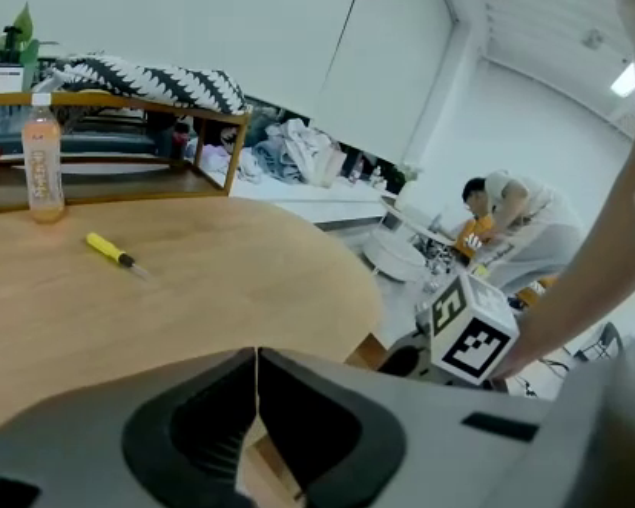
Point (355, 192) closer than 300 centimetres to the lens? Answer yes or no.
Yes.
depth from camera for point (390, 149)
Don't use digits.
Two hundred thirty-three centimetres.
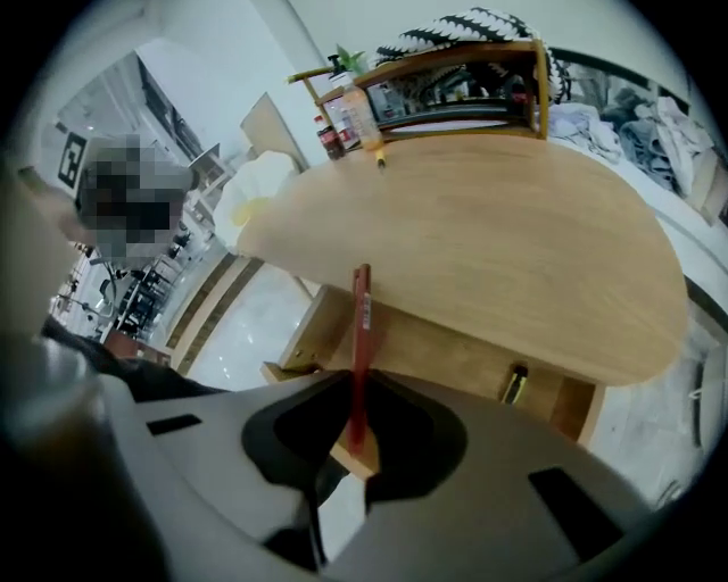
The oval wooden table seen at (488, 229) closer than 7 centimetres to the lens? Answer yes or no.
No.
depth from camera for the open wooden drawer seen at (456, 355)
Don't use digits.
Nineteen centimetres.
